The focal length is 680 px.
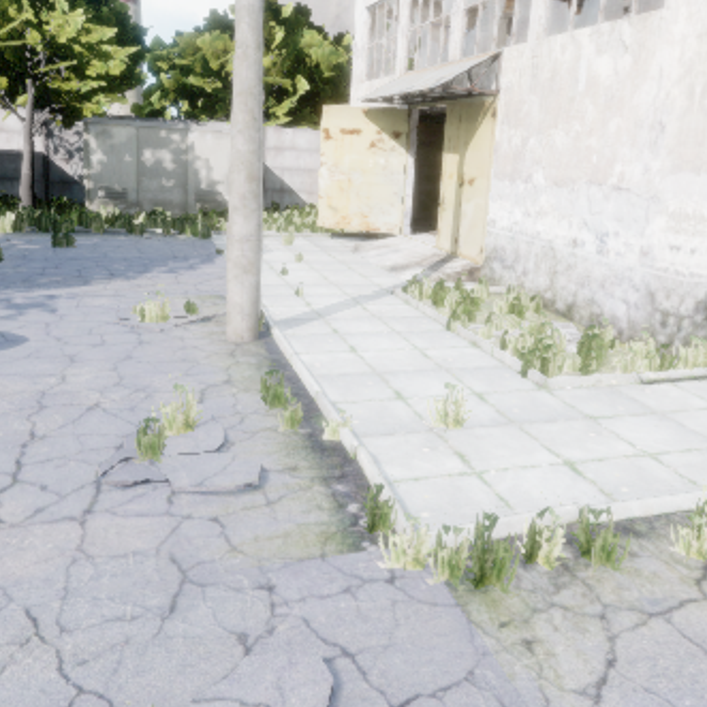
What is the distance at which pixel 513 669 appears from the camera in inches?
164

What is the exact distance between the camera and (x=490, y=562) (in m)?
4.86

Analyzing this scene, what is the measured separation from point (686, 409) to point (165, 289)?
31.6 feet

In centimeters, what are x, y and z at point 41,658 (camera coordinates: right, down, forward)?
(-174, 169, 413)

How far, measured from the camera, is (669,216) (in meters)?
10.2

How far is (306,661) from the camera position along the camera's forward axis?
402cm

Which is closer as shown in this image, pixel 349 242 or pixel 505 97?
pixel 505 97

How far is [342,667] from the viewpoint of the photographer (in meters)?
4.13

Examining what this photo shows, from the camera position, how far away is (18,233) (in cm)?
1974

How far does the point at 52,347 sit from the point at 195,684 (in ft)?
22.5

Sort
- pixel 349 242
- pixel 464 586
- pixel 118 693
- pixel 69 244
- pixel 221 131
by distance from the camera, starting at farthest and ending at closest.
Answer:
1. pixel 221 131
2. pixel 349 242
3. pixel 69 244
4. pixel 464 586
5. pixel 118 693

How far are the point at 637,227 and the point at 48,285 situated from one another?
35.8 ft

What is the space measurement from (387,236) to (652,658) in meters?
19.1

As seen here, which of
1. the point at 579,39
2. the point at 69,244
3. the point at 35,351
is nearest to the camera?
the point at 35,351

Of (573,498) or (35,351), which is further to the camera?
(35,351)

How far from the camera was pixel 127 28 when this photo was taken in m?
29.1

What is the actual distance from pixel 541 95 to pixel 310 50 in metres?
20.9

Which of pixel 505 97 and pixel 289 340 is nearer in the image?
pixel 289 340

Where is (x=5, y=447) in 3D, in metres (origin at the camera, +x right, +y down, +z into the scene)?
(-3.23, 0.83, 6.66)

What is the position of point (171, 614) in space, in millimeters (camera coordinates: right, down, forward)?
(-1122, 1604, 4522)

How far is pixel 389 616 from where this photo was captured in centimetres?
457

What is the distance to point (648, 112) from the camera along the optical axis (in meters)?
10.5

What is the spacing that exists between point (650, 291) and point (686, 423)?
336 centimetres
